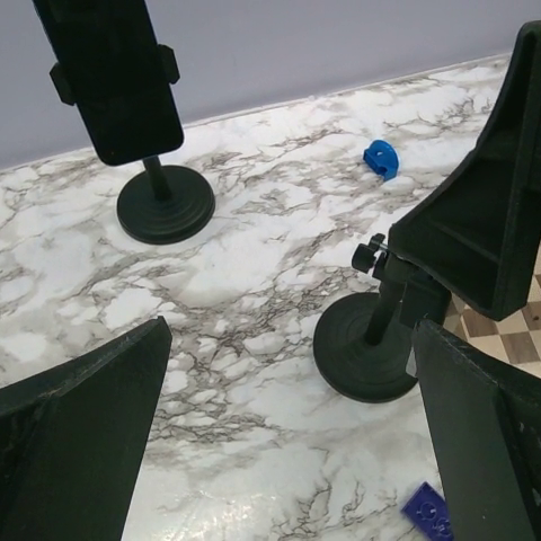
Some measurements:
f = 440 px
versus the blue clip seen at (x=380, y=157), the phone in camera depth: closer
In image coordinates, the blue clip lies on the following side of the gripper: right.
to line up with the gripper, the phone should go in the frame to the right.
